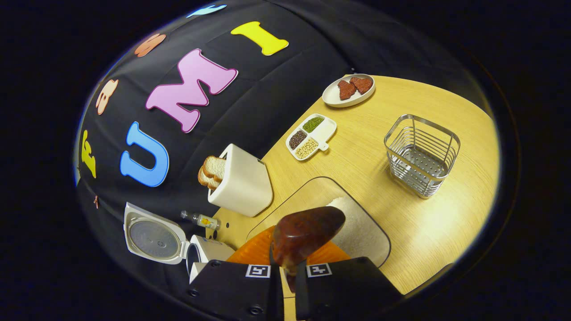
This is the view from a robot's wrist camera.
> Which is at a greater distance from the camera, the point at (270, 74) or the white toaster located at (241, 180)?
the point at (270, 74)
> From this vantage point, how far off is the small bottle located at (200, 219)?
0.480m
> How much distance separates the camera from the point at (300, 155)?
0.403m
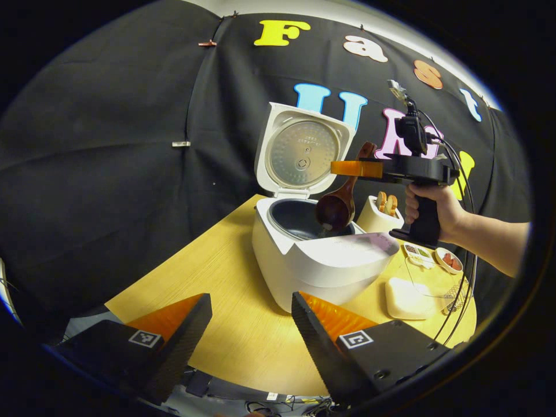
> Which is at a greater distance from the camera, the white rice cooker located at (310, 255) or the point at (314, 115)?
the point at (314, 115)
> From this vantage point, how far off is the point at (272, 156)?
0.425m
> How much distance separates the camera from the white toaster located at (379, 214)?
0.533m
